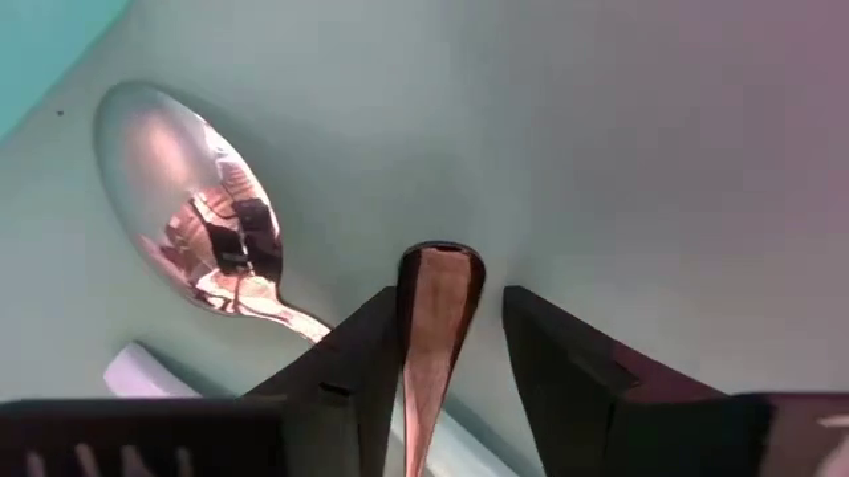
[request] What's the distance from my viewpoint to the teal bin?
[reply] 101 millimetres
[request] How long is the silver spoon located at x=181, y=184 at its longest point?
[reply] 68 millimetres
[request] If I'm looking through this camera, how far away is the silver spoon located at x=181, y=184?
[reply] 107 millimetres
